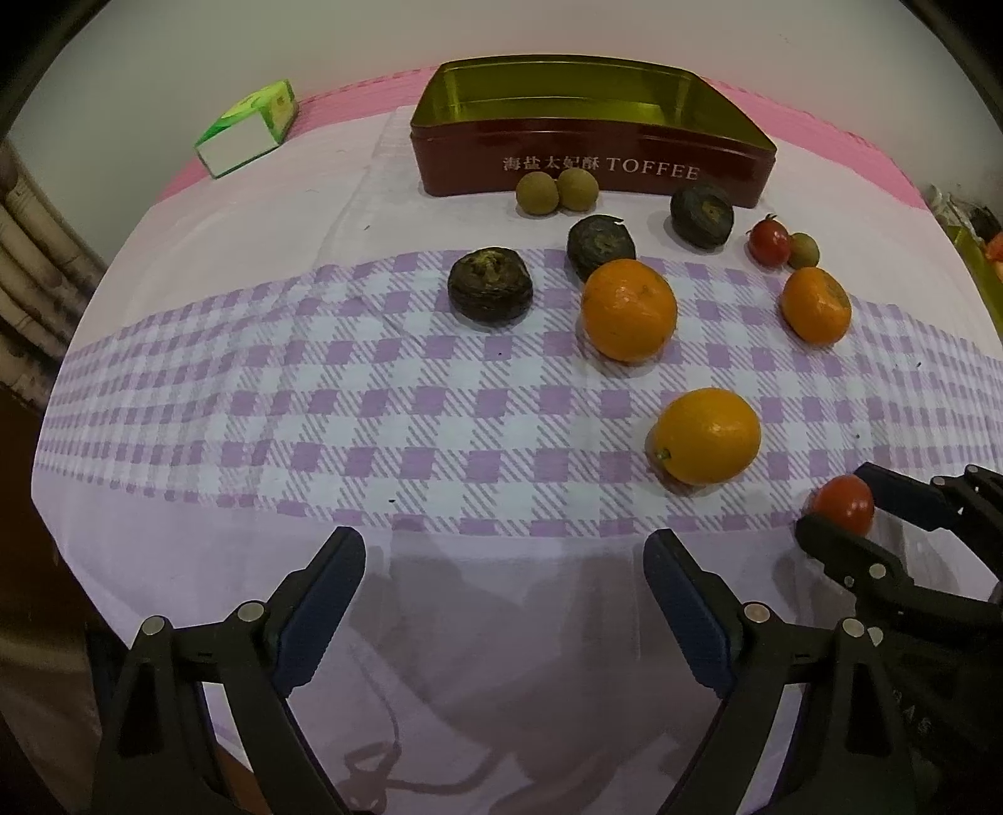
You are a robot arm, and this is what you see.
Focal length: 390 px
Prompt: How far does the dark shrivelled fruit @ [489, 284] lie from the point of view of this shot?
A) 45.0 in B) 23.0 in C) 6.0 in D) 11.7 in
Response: C)

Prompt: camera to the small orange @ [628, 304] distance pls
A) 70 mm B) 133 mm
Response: B)

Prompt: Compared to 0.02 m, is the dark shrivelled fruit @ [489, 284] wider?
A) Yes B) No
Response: A)

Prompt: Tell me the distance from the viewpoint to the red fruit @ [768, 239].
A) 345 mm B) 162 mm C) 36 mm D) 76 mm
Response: B)

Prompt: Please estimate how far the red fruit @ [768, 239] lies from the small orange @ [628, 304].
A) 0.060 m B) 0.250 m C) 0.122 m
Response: C)

